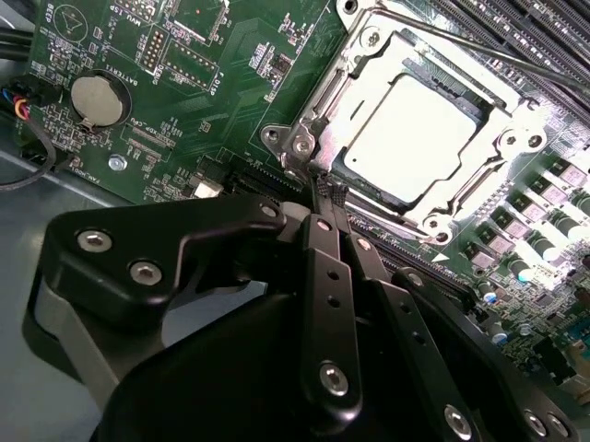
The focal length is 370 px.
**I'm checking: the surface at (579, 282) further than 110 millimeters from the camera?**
Yes.

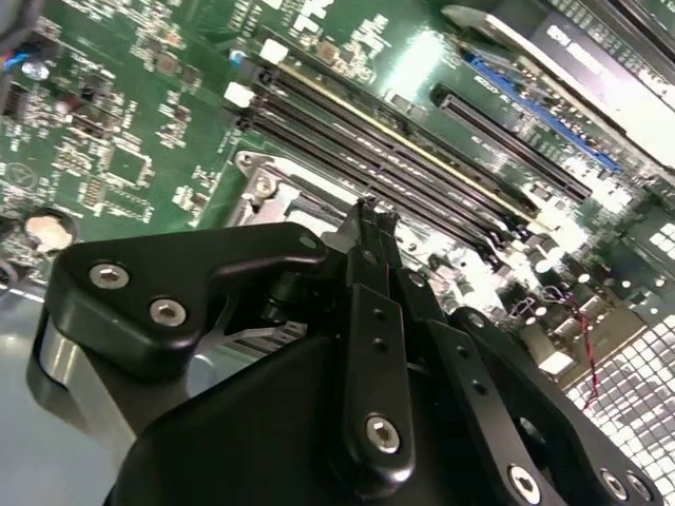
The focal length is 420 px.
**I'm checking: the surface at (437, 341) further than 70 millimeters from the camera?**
Yes.

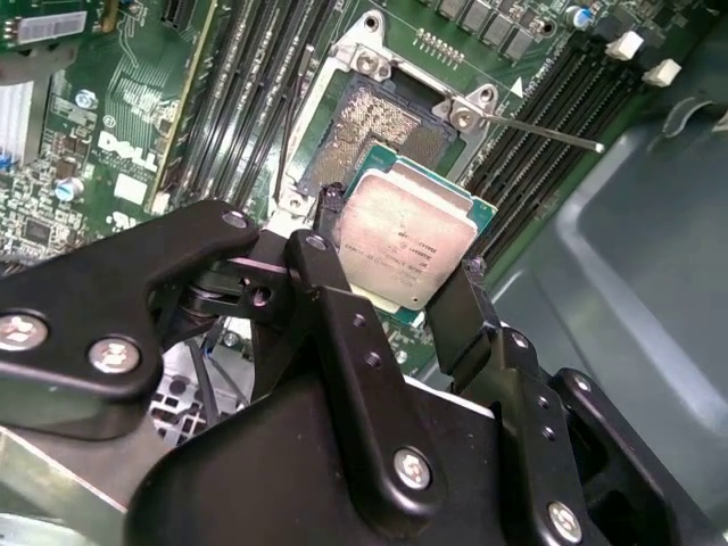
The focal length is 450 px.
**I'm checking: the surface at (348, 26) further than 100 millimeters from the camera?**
Yes.

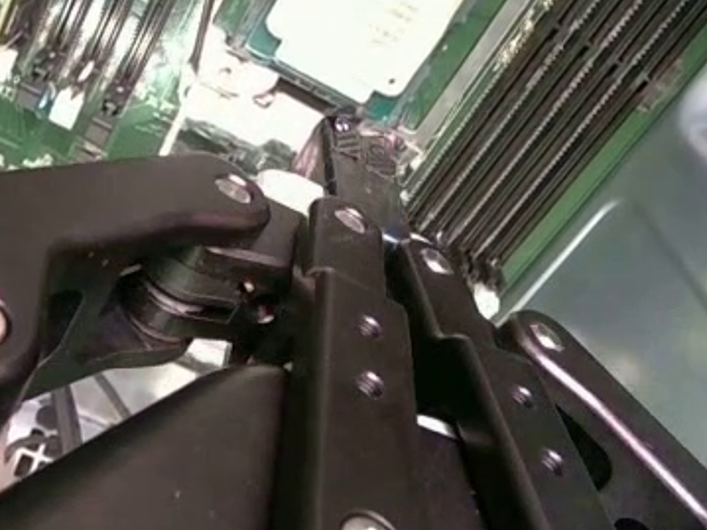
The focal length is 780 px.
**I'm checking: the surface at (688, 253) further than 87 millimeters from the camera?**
Yes.

